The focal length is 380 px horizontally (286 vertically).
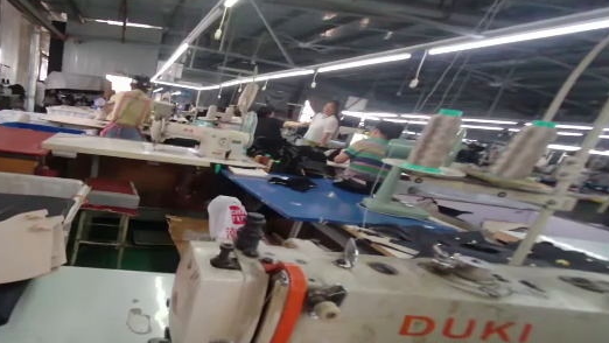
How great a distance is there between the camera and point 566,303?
344 mm

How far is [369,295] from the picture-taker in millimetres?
269

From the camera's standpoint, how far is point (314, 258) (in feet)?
0.955

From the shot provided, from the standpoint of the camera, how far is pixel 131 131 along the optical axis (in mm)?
3165

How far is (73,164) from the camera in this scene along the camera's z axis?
2005 mm

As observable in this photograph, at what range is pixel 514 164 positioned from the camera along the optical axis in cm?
72.1

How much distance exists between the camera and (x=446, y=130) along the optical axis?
2.235ft

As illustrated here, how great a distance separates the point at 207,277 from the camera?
226mm
